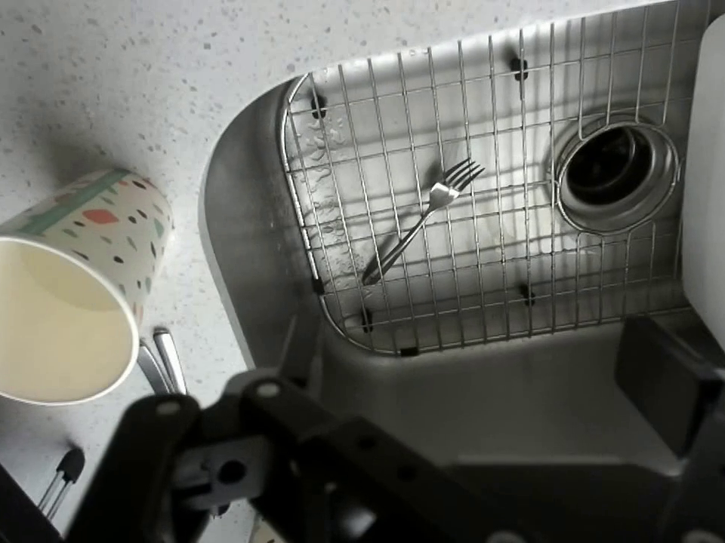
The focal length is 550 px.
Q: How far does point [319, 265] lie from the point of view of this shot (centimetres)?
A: Roughly 60.5 centimetres
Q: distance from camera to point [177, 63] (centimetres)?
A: Roughly 28.5 centimetres
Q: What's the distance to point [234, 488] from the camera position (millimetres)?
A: Roughly 114 millimetres
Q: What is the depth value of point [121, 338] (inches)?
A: Roughly 10.5 inches
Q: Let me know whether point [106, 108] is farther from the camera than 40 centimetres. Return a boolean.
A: False
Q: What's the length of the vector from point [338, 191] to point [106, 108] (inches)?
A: Roughly 11.6 inches
